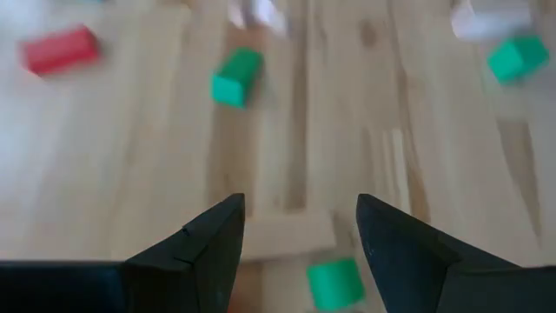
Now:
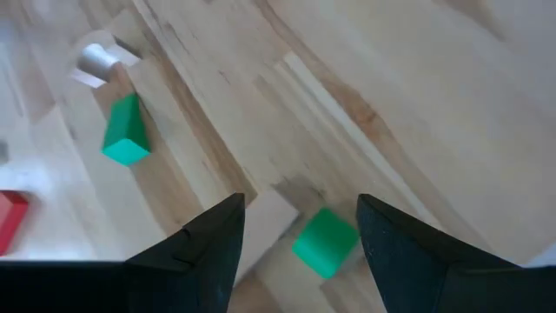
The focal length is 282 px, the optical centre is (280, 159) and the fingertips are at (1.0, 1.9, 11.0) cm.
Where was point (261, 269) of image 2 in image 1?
[268, 265]
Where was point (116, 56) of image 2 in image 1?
[271, 21]
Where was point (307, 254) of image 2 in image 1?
[324, 282]
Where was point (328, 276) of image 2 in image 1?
[327, 309]
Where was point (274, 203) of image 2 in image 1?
[322, 225]
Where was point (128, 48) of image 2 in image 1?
[287, 23]
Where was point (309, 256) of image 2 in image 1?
[324, 284]
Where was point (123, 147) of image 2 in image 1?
[231, 87]
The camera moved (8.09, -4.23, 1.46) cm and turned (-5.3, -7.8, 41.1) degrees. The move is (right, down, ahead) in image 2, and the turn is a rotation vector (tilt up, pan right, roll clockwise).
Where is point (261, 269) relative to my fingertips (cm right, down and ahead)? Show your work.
In image 1: (268, 265)
Lens distortion: small
With the camera's turn undone = (268, 265) rotated by (5.3, 7.8, -41.1) degrees = (366, 209)
Disparity in x = 366 - 261 = 105 px
Pixels from centre = 366 - 280 = 86 px
Depth = (focal length × move right - pixels from centre × move ahead) / disparity = (282 × 8.09 - 86 × 1.46) / 105 = (2281.38 - 125.56) / 105 = 2155.82 / 105 = 20.5 cm
Right of the camera = (x - centre x) × depth / focal length = (261 - 280) × 20.5 / 282 = -1.4 cm
Down from the camera = (y - centre y) × depth / focal length = (269 - 159) × 20.5 / 282 = 8.0 cm
Offset = (right, down, depth) - fingertips = (-1.4, 8.0, 20.5) - (1.0, 1.9, 11.0) = (-2.4, 6.1, 9.5) cm
Between the fingers? no
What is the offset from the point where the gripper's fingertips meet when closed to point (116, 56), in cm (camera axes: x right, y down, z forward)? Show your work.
In image 1: (271, 21)
Lens distortion: small
With the camera's turn undone = (271, 21) rotated by (5.3, 7.8, -41.1) degrees = (206, 21)
Disparity in x = 206 - 116 = 90 px
Pixels from centre = 206 - 280 = -74 px
Depth = (focal length × move right - pixels from centre × move ahead) / disparity = (282 × 8.09 - (-74) × 1.46) / 90 = (2281.38 - (-108.04)) / 90 = 2389.42 / 90 = 26.5 cm
Right of the camera = (x - centre x) × depth / focal length = (116 - 280) × 26.5 / 282 = -15.4 cm
Down from the camera = (y - centre y) × depth / focal length = (56 - 159) × 26.5 / 282 = -9.7 cm
Offset = (right, down, depth) - fingertips = (-15.4, -9.7, 26.5) - (1.0, 1.9, 11.0) = (-16.4, -11.6, 15.5) cm
Between the fingers? no
